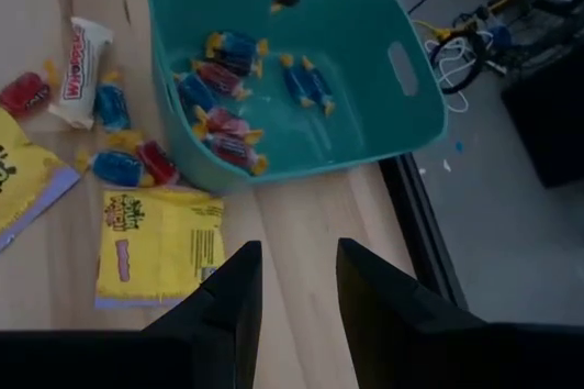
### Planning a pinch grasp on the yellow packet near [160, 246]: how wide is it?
7.7 centimetres

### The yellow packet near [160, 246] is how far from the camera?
22.3 centimetres

